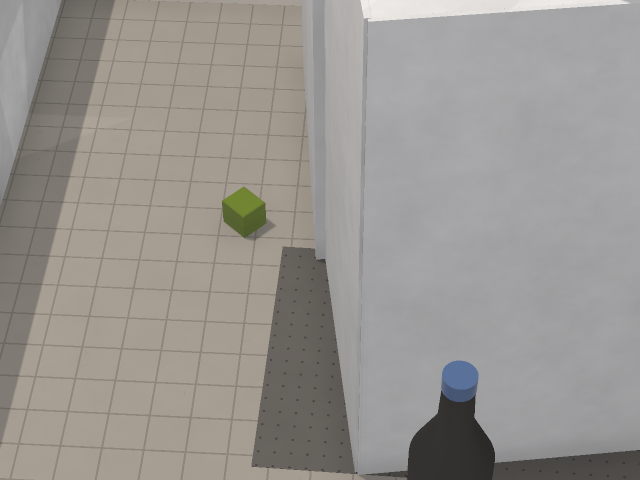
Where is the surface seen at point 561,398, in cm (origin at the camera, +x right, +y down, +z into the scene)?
(23.6, 15.5, 140.8)

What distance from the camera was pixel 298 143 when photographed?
5.920 ft

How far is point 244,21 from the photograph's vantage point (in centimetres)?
196.8

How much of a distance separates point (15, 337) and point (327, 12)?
0.528m

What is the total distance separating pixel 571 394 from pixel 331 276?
31.8 centimetres

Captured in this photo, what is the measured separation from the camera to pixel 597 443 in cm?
147.3

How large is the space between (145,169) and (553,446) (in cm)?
62.3

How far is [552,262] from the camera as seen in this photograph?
1256mm

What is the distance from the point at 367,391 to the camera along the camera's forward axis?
4.488 feet

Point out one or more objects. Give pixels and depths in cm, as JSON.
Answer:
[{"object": "block", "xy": [244, 212], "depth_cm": 167.2}]

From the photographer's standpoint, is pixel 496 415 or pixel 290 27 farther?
pixel 290 27

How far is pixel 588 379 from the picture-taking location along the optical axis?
1390 millimetres

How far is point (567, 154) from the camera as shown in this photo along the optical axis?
3.803 ft

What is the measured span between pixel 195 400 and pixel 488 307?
39.1 cm

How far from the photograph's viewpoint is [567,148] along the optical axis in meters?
1.154

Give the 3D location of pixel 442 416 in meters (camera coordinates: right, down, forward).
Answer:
(0.103, 0.148, 1.210)

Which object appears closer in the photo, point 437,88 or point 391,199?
point 437,88

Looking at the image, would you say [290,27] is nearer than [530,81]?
No
